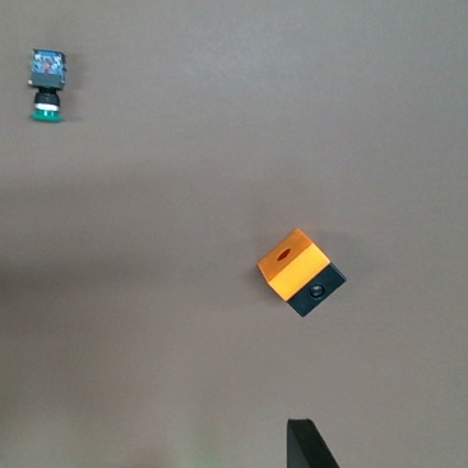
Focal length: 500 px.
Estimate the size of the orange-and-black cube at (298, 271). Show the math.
Real size ≈ 8.9 cm
Edges: (277, 247), (323, 299)
Size in pixels = √((323 − 277)² + (299 − 247)²) = 69 px
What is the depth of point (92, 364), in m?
0.70
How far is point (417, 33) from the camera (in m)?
0.58
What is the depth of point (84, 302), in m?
0.68
